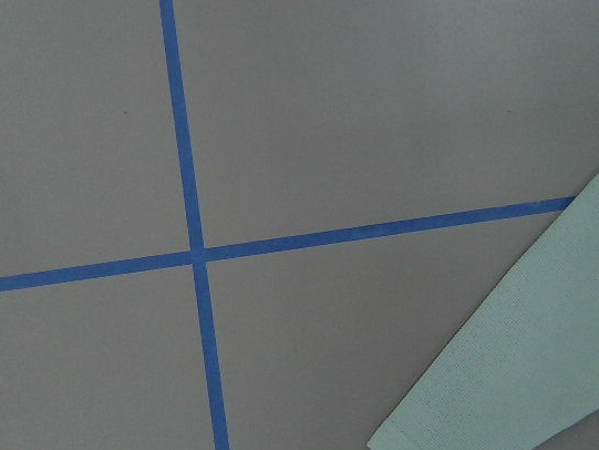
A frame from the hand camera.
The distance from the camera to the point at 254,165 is 387 millimetres.
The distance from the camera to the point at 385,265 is 389 millimetres.
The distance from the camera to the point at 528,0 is 423 millimetres.
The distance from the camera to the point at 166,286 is 372 millimetres.
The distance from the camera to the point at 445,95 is 407 millimetres.
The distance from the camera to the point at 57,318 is 363 millimetres.
